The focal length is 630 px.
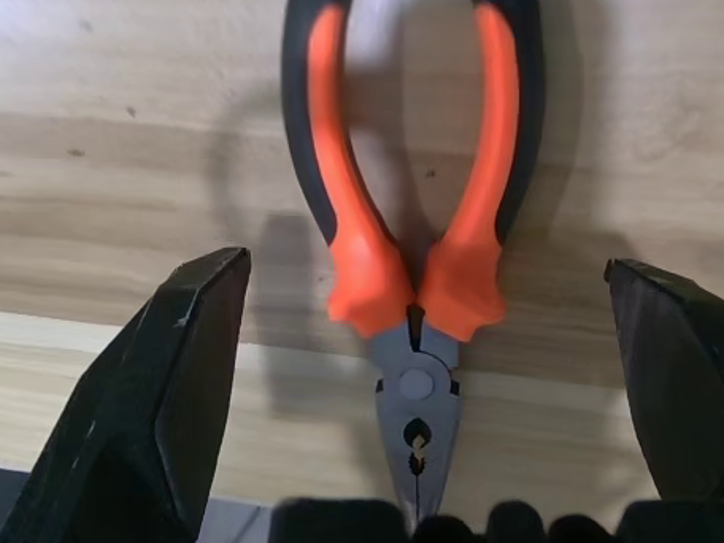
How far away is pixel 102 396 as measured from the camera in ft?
0.272

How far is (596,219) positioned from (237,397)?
0.105m

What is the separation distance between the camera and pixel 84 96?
0.156 m

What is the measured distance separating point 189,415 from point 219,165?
0.081 meters

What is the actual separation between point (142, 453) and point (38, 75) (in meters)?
0.118

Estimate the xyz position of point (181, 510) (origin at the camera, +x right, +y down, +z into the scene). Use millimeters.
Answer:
(-24, 32, 86)

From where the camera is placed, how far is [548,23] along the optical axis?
0.137m

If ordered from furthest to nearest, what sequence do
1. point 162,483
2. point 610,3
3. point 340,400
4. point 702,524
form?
point 340,400, point 610,3, point 162,483, point 702,524

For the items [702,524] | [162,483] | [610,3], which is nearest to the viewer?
[702,524]

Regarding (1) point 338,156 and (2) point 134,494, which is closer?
(2) point 134,494

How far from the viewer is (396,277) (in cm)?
14.4

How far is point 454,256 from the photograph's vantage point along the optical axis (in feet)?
0.455

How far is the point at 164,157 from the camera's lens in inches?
6.20

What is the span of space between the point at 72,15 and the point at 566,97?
11.9 centimetres

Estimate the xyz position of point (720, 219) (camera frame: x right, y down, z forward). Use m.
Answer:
(0.084, -0.012, 0.144)

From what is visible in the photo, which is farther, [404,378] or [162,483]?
[404,378]

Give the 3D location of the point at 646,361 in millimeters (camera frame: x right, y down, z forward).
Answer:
(50, 16, 109)

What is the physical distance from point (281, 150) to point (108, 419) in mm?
89

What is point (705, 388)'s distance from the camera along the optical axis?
0.089 meters

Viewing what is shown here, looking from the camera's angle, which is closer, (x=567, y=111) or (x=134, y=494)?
(x=134, y=494)

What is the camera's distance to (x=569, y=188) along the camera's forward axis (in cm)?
14.7

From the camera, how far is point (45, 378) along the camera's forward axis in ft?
0.595

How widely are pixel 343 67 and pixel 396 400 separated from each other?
7.9 centimetres
